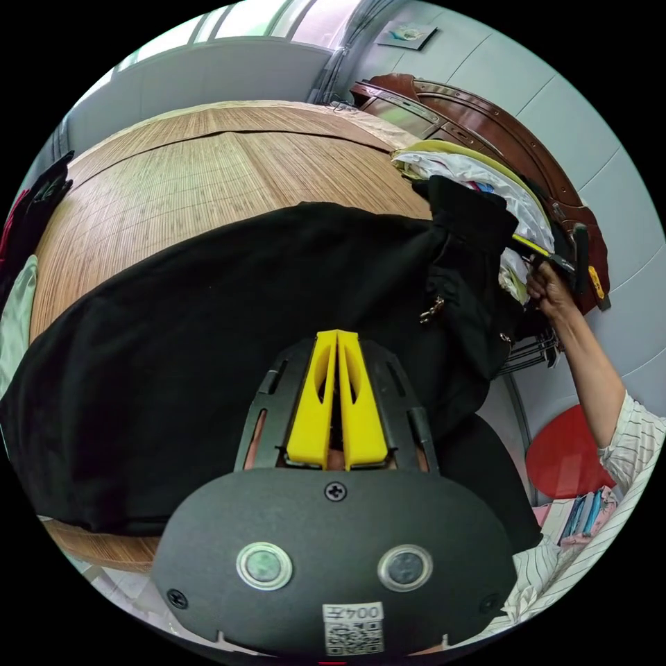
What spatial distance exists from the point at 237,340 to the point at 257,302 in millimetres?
43

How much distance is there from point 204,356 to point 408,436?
16.8 centimetres

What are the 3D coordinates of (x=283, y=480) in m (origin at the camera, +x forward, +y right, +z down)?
(0.048, -0.015, 0.041)

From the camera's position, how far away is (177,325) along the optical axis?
149 millimetres

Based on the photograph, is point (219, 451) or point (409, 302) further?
point (409, 302)

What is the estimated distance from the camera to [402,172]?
1.788 ft

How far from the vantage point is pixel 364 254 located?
0.790 ft

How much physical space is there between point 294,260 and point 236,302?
0.081 metres

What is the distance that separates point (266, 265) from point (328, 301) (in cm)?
7.8

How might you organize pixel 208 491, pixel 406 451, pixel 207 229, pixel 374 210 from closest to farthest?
1. pixel 208 491
2. pixel 406 451
3. pixel 207 229
4. pixel 374 210

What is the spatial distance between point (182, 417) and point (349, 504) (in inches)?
6.24

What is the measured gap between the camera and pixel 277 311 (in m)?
0.186

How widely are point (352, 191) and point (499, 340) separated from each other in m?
0.417

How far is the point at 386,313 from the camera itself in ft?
0.723

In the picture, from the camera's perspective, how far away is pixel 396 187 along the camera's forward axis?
0.456 meters

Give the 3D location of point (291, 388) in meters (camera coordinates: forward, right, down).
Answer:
(0.084, -0.019, 0.021)

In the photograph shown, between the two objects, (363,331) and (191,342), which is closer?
(191,342)

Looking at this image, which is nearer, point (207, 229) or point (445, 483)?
point (445, 483)

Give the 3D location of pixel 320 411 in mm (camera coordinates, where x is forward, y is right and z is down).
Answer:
(75, -6, 29)

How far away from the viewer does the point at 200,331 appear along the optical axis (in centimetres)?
15.6

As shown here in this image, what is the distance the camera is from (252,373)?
160 mm

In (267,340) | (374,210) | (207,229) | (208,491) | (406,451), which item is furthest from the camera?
(374,210)

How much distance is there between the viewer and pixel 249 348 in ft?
0.546
